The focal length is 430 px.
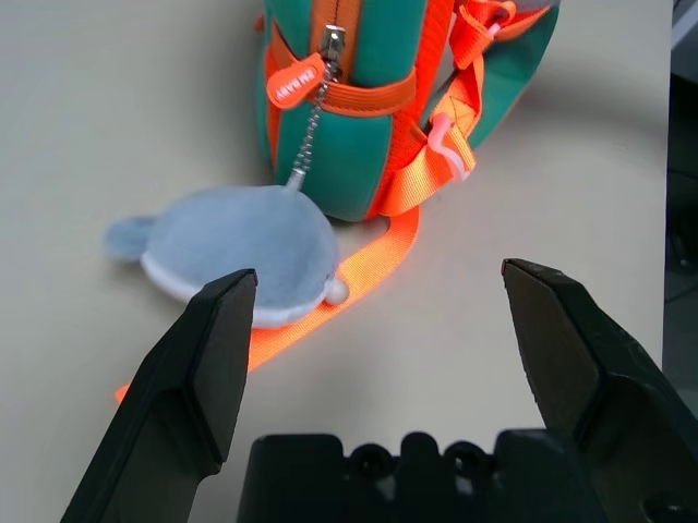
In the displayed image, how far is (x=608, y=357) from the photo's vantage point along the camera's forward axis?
0.079m

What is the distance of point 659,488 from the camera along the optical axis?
6.9cm

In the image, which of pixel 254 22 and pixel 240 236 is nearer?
pixel 240 236

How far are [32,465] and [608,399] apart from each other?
0.659 feet

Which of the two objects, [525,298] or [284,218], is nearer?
[525,298]

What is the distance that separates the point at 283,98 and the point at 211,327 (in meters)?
0.117

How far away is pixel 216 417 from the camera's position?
0.087 metres

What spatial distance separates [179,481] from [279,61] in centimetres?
16.9

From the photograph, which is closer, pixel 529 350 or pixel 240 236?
pixel 529 350

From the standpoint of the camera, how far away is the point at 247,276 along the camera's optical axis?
11.5 cm

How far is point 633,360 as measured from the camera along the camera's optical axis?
0.258 feet

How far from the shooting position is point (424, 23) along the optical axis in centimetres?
17.1

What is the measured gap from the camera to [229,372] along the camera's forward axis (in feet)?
0.319

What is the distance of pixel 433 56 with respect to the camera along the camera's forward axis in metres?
0.187

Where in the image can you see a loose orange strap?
(361, 274)

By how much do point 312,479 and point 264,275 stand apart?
127 millimetres

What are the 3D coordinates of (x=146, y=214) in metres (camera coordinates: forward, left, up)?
(0.234, 0.111, 0.027)

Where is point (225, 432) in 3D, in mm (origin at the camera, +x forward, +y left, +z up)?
(91, 26, -36)
